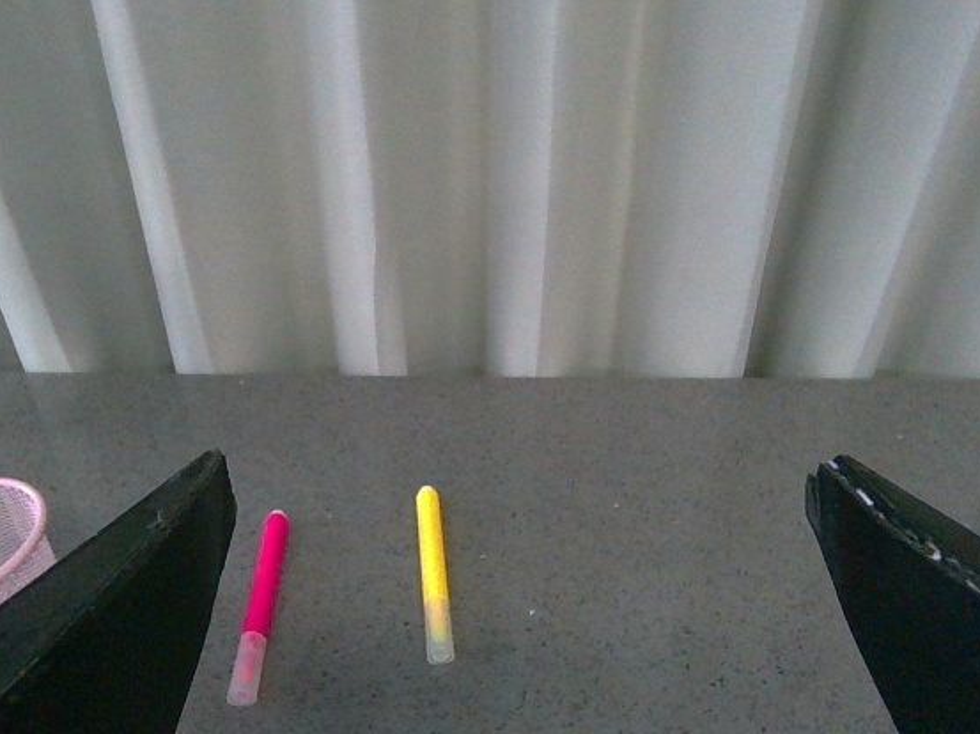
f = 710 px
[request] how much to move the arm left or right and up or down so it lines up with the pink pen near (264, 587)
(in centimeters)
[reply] Left 12.2 cm, down 28.5 cm.
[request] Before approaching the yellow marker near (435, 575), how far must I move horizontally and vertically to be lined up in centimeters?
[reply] Left 2.0 cm, down 28.3 cm.
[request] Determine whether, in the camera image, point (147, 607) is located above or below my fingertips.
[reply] Below.
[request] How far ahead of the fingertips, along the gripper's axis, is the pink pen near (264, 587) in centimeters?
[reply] Around 21.0 cm.
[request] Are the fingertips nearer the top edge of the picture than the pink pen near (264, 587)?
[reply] Yes.
